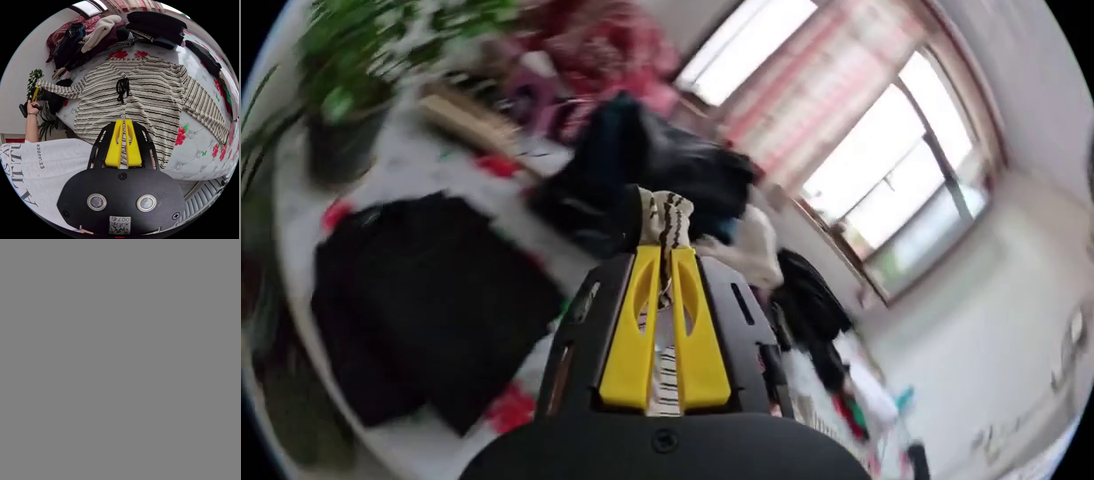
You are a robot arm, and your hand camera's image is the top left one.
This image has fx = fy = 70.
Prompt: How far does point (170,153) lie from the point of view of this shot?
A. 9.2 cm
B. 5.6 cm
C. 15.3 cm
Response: C.

